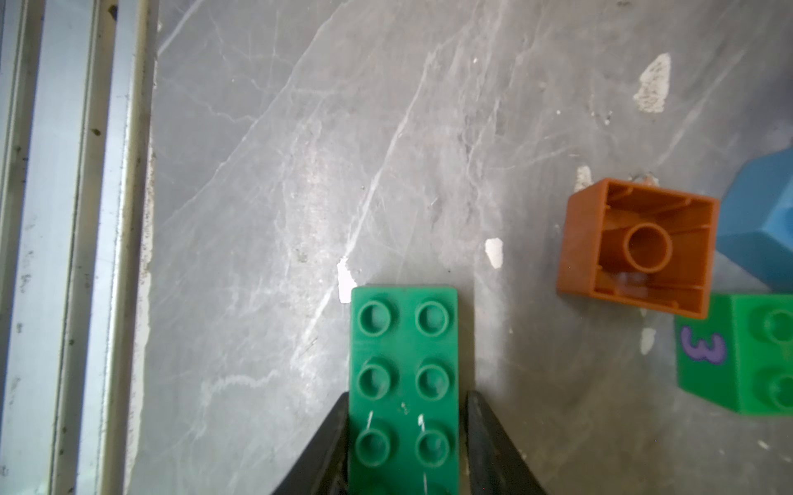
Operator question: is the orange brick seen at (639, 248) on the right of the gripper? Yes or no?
yes
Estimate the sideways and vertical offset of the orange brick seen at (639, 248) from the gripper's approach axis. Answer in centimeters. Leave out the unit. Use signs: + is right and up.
[7.2, 4.9]
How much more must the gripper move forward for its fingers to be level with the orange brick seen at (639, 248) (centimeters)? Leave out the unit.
1.5
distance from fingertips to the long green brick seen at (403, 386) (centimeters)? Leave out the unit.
2.1
